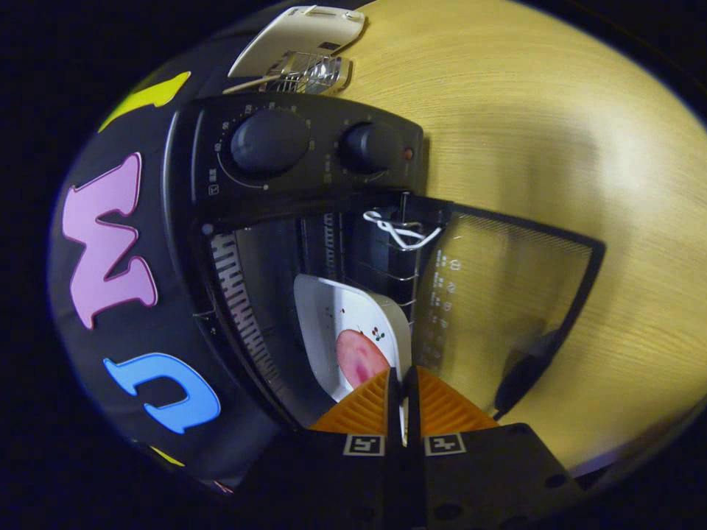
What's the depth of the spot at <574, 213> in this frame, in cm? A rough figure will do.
Approximately 11 centimetres.
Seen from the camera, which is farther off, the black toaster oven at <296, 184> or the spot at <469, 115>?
The spot at <469, 115>.
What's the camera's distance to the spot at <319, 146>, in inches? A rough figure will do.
Approximately 5 inches.
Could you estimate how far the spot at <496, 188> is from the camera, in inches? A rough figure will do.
Approximately 6 inches.
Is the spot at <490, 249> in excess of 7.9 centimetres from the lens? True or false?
True.
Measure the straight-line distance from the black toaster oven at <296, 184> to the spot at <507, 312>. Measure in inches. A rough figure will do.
Approximately 8 inches.
